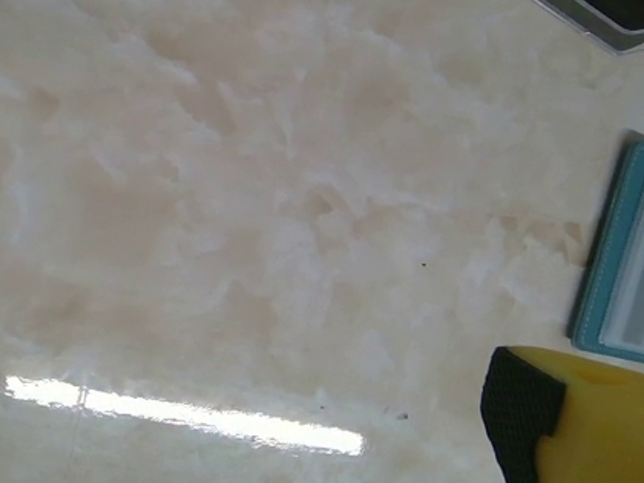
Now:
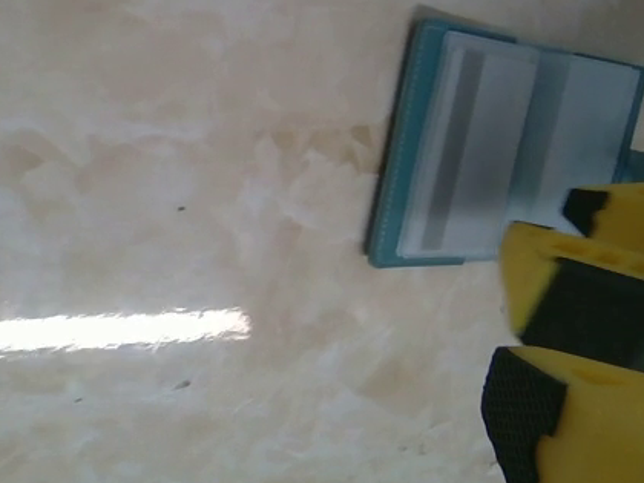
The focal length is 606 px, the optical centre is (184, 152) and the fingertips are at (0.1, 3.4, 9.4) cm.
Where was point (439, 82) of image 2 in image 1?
out of view
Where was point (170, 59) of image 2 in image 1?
[432, 147]
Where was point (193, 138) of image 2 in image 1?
[440, 210]
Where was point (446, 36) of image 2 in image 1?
out of view
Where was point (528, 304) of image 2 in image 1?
out of view
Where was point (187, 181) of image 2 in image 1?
[431, 244]
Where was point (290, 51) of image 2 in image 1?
[522, 153]
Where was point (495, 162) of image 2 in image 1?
out of view
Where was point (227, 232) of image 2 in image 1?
[455, 292]
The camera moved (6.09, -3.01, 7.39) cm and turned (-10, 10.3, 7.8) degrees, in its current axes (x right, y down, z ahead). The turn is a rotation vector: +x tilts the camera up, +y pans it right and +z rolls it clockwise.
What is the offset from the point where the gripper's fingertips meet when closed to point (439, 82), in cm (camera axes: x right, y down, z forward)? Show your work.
Match in image 1: out of view, so can't triangulate
Estimated depth ~ 24.2 cm
Right of the camera = (x - centre x) * depth / focal length = (439 - 184) * 24.2 / 606 = 10.2 cm
Down from the camera = (y - centre y) * depth / focal length = (82 - 152) * 24.2 / 606 = -2.8 cm
From the fingertips = (right, down, depth) - fingertips = (10.2, -2.8, 24.2) - (0.1, 3.4, 9.4) = (10.1, -6.2, 14.8) cm
Would the fingertips close on that exact spot? no
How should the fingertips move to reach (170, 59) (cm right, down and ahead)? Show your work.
Match in image 1: (432, 147)
Lens distortion: small
Corrected for the turn = (432, 147) rotated by (10, -10.3, -7.8) degrees = (306, 18)
Disparity in x = 306 - 170 = 136 px
Pixels from centre = 306 - 184 = 122 px
Depth = (focal length * move right - pixels from centre * move ahead) / disparity = (606 * 6.09 - 122 * 7.39) / 136 = (3690.54 - 901.58) / 136 = 2788.96 / 136 = 20.5 cm
Right of the camera = (x - centre x) * depth / focal length = (170 - 184) * 20.5 / 606 = -0.5 cm
Down from the camera = (y - centre y) * depth / focal length = (59 - 152) * 20.5 / 606 = -3.1 cm
From the fingertips = (right, down, depth) - fingertips = (-0.5, -3.1, 20.5) - (0.1, 3.4, 9.4) = (-0.6, -6.5, 11.1) cm
Would the fingertips close on that exact spot? no
